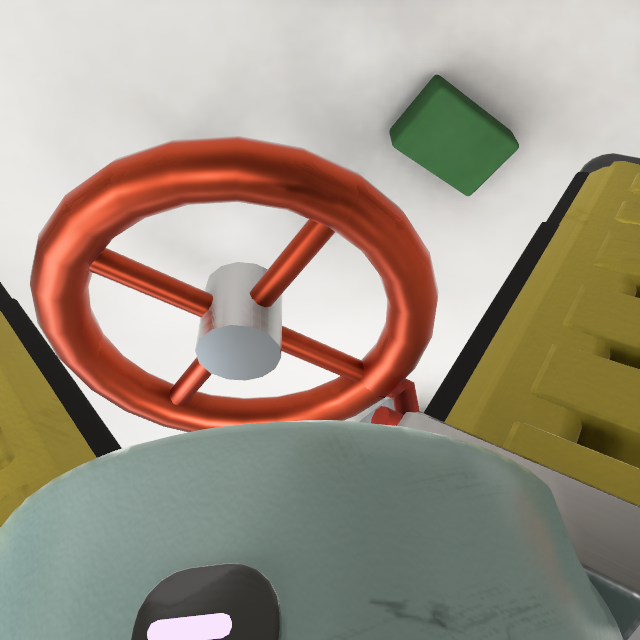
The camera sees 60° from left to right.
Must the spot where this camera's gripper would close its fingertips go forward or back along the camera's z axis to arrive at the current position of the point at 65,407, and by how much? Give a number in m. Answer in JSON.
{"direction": "back", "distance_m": 0.040}

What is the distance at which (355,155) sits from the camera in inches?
9.60

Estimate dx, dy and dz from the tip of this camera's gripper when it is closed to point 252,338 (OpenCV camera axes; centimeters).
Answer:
(-1.3, 1.7, 4.8)

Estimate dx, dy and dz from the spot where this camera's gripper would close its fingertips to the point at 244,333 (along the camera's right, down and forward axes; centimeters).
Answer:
(-1.5, 1.5, 4.6)

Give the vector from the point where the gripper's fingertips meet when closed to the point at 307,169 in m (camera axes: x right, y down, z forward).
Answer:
(0.004, -0.025, 0.019)

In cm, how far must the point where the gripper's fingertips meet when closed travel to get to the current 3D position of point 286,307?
19.2

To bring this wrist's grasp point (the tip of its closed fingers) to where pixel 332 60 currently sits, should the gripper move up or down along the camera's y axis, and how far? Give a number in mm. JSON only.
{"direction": "up", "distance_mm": 88}

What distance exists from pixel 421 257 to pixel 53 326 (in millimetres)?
111

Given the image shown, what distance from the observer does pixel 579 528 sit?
5.3cm

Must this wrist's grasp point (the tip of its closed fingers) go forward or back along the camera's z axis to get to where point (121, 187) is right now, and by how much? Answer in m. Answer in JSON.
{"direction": "forward", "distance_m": 0.018}

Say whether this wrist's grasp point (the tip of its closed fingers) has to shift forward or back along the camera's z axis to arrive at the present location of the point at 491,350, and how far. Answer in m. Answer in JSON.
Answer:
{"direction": "back", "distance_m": 0.043}

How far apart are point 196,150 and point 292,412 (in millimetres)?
109

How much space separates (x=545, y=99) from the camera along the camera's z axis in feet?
0.750

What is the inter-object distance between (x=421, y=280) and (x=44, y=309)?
110 mm

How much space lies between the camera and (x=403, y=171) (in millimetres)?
250

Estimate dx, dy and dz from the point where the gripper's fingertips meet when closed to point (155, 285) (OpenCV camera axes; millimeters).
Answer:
(-41, 1, 46)

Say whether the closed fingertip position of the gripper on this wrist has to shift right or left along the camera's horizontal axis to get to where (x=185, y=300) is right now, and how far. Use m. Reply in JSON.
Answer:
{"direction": "left", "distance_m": 0.033}

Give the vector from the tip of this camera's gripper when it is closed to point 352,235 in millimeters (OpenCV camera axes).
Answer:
(16, -11, 30)

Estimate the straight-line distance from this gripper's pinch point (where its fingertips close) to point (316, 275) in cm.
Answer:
17.6

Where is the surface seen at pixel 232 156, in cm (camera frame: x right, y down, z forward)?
(-2.1, -3.9, 13.3)
